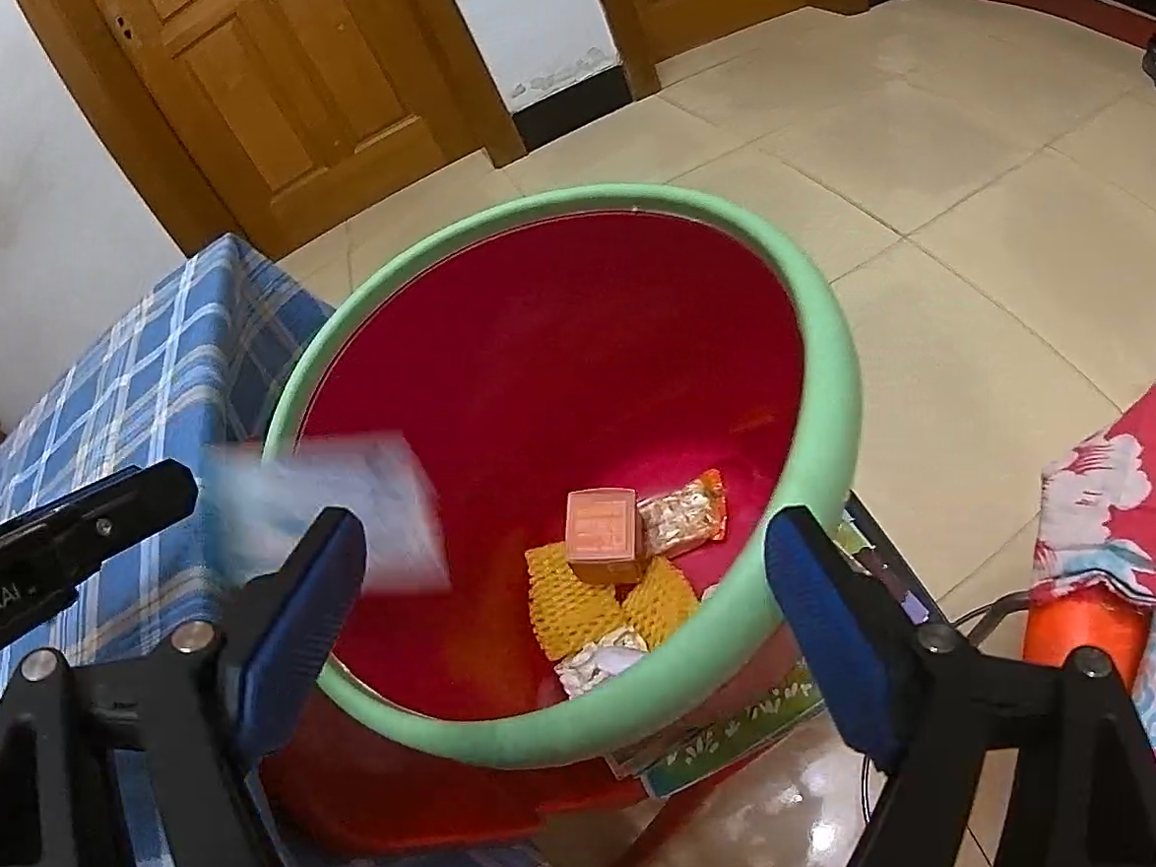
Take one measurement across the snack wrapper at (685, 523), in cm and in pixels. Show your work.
Physical span ≈ 4.4 cm
Edge pixels: (673, 489), (695, 549)
Span in the image = √((695 - 673)² + (549 - 489)²) = 64 px
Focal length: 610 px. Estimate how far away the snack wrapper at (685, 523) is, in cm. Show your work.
Depth = focal length × physical span / span in the image = 610 × 4.4 / 64 = 41.9 cm
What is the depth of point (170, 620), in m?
0.166
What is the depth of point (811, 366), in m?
0.156
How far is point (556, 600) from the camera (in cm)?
37.8
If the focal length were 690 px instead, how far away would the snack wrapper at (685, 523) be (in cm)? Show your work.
Depth = focal length × physical span / span in the image = 690 × 4.4 / 64 = 47.4 cm
